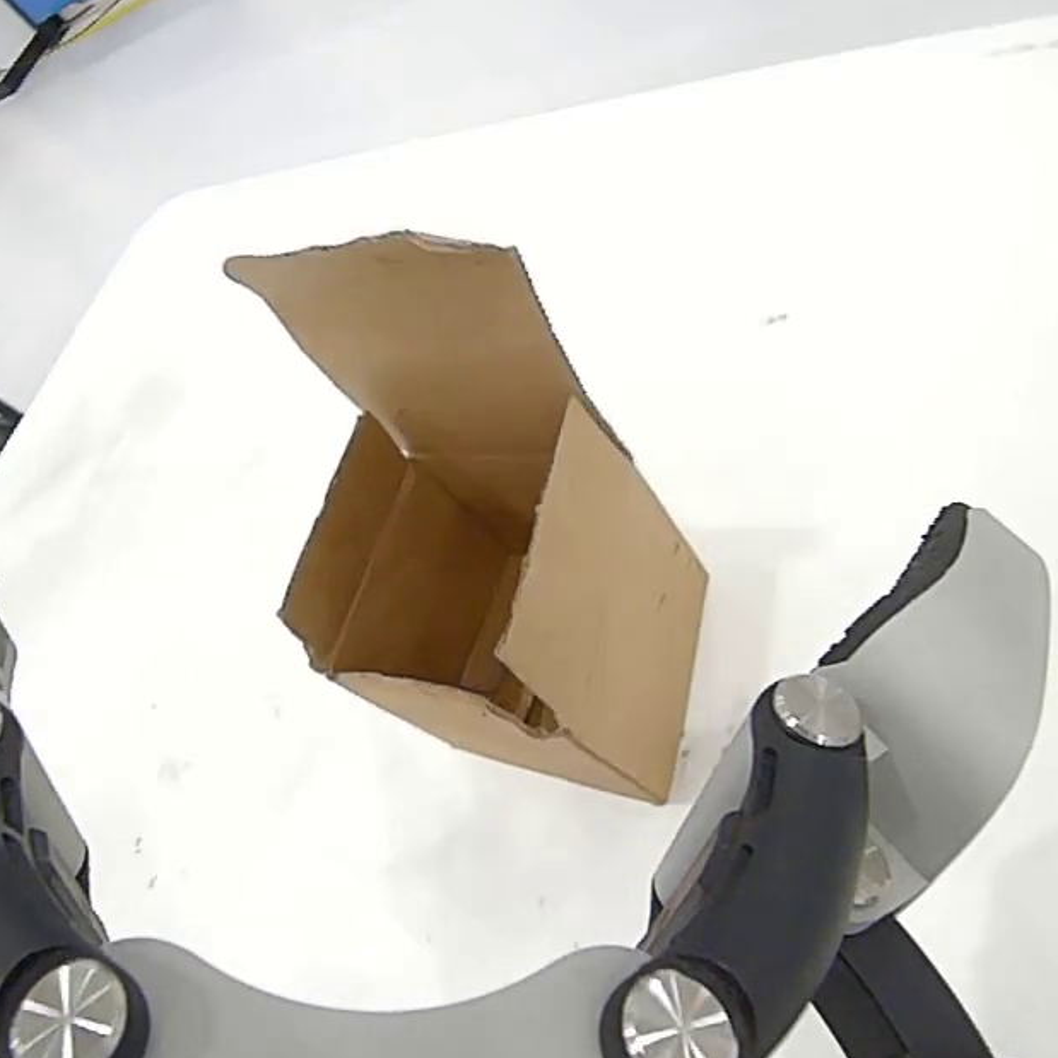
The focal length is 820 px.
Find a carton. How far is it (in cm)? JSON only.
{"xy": [476, 549], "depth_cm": 31.5}
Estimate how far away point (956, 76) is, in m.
0.323
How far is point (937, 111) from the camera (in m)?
0.321
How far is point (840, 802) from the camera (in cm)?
7.2
